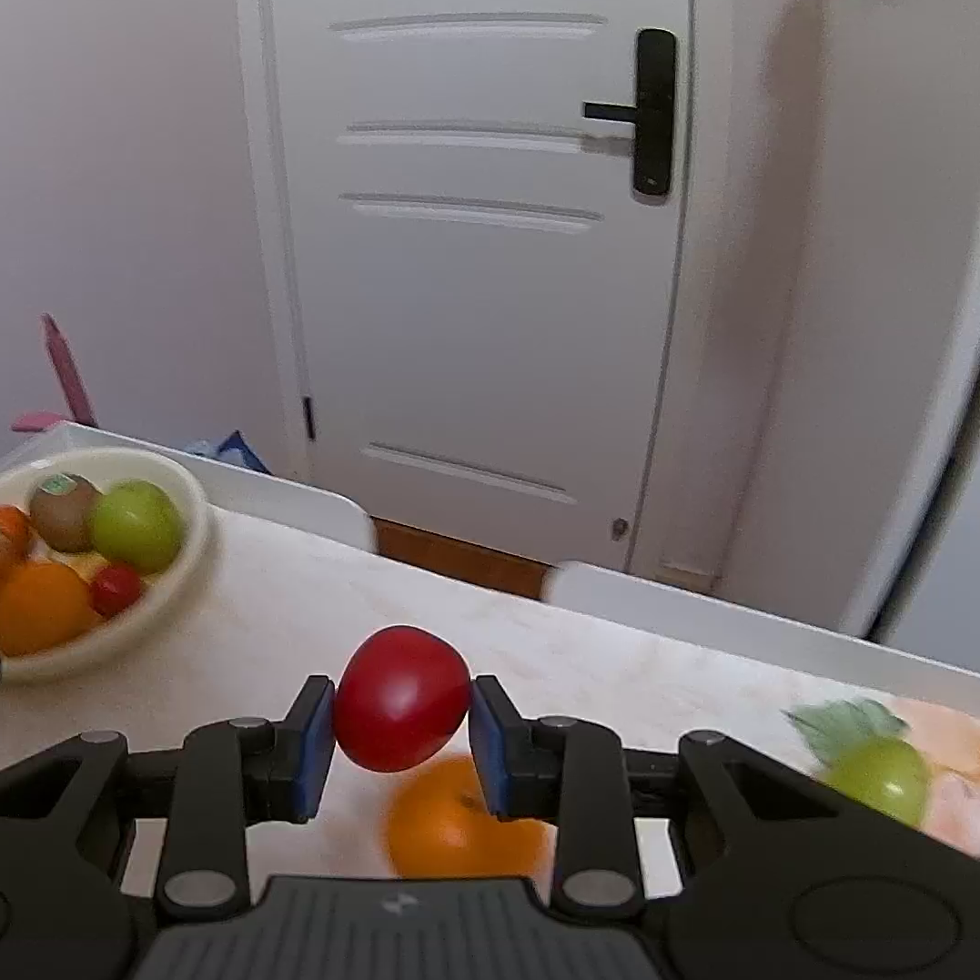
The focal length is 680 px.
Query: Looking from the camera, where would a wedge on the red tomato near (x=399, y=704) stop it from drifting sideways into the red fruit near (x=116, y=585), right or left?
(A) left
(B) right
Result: A
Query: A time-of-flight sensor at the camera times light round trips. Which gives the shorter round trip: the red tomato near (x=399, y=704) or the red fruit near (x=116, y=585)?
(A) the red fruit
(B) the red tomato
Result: B
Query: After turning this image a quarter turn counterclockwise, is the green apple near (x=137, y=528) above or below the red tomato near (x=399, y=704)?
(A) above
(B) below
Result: B
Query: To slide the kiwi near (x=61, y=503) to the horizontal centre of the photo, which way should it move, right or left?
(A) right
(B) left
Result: A
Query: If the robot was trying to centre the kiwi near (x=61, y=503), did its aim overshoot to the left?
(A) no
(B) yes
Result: A
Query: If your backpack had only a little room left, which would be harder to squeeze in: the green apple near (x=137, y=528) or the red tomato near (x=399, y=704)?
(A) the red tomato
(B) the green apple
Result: B
